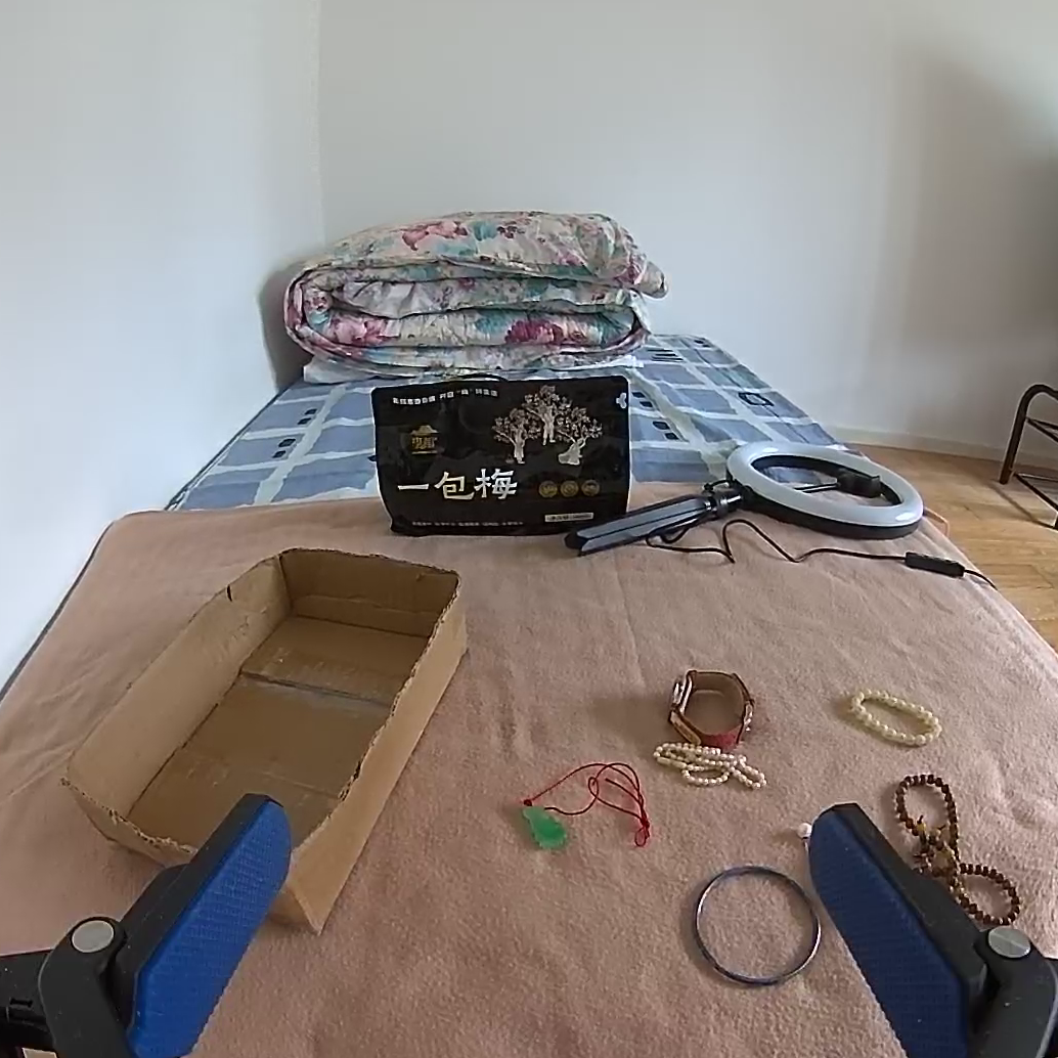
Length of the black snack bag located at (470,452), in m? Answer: 0.234 metres
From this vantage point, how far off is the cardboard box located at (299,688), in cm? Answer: 42.2 centimetres
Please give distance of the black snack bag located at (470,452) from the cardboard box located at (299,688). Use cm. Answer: 26.9 centimetres
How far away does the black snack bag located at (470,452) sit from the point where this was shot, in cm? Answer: 56.5 centimetres
